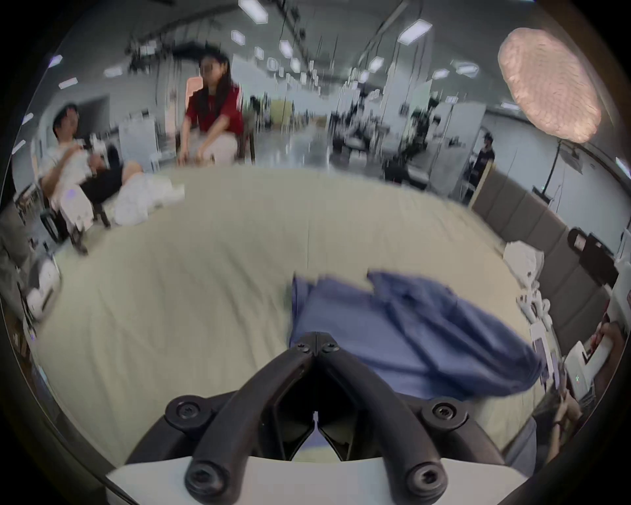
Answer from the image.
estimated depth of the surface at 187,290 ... 24 cm
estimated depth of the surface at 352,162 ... 307 cm
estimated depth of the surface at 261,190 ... 54 cm
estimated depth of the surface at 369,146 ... 356 cm
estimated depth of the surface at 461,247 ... 50 cm
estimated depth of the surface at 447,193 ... 236 cm
